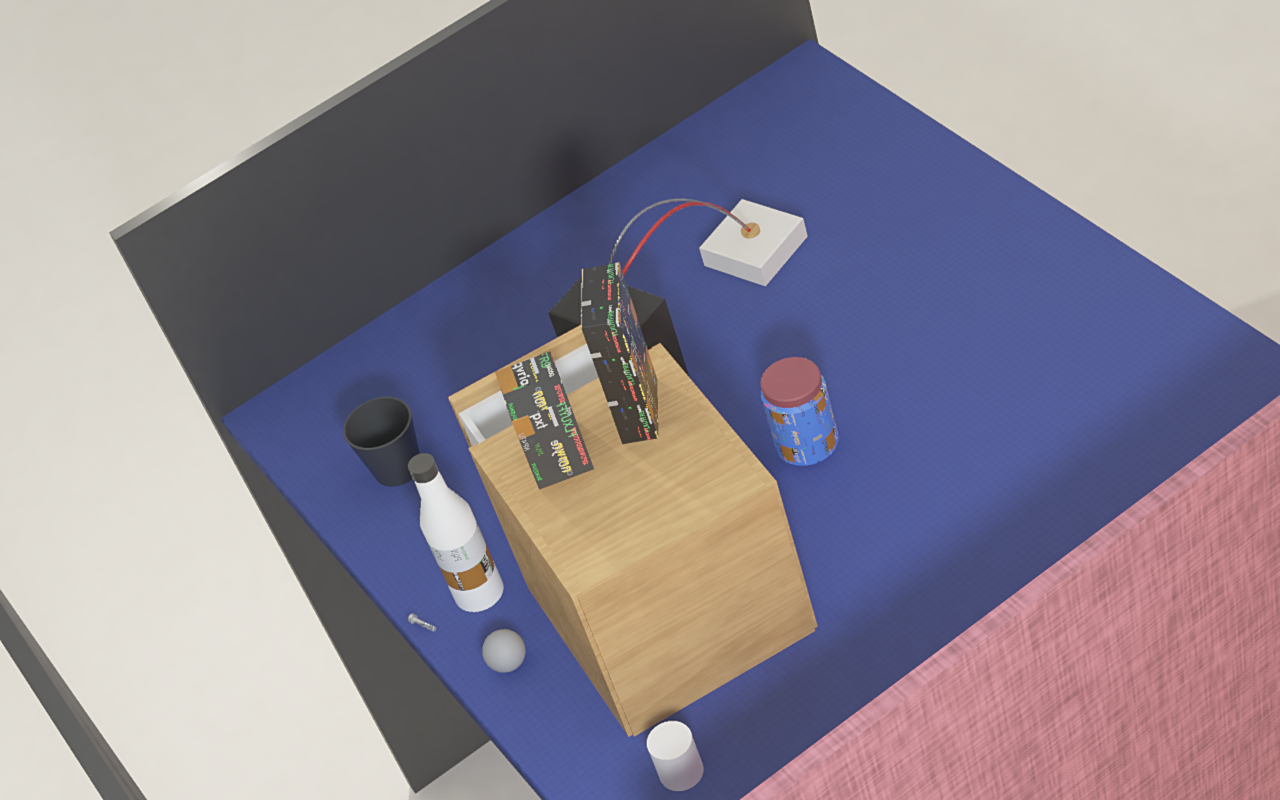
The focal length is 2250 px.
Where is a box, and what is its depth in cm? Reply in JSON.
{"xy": [619, 353], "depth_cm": 230.7}
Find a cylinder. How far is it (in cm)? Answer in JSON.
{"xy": [675, 756], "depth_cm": 234.8}
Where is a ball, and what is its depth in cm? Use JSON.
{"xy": [503, 650], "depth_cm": 252.0}
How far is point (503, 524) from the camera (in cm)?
252.4
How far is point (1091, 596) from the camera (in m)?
2.152
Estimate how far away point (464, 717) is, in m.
3.551
